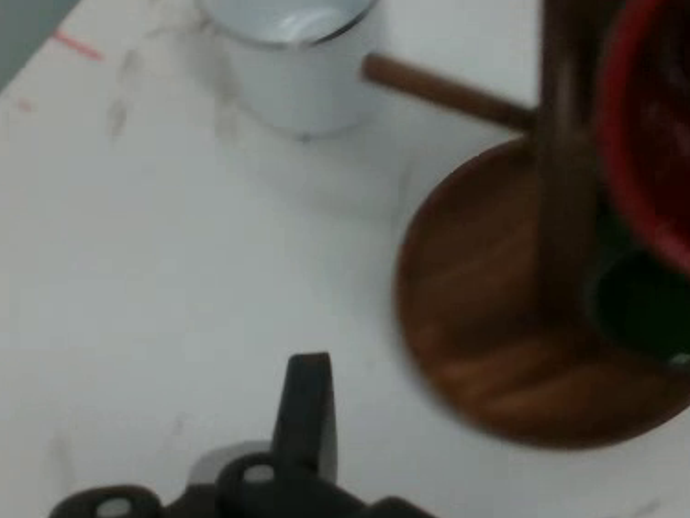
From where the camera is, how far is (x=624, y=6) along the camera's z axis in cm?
22.7

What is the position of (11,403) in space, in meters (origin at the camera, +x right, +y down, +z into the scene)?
(-0.143, 0.062, 0.487)

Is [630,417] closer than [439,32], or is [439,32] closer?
[630,417]

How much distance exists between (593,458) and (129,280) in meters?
0.216

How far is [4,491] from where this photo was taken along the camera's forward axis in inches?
18.53

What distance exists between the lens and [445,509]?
1.444ft

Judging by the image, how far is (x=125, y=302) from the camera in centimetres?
49.8

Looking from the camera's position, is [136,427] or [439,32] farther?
[439,32]

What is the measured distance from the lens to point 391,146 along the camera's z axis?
50.8 cm

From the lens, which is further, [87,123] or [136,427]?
[87,123]

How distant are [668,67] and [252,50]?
0.197 m

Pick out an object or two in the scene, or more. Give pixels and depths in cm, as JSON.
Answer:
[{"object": "white cup", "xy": [290, 4], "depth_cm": 52.3}]

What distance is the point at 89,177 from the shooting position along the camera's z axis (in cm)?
52.5

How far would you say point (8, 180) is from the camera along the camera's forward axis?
1.745ft

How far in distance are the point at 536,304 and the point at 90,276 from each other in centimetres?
20.1

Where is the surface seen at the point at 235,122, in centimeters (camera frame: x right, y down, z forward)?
(-5.1, -6.5, 52.5)

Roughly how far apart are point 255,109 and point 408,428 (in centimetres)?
16.3

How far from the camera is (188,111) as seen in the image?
532 millimetres
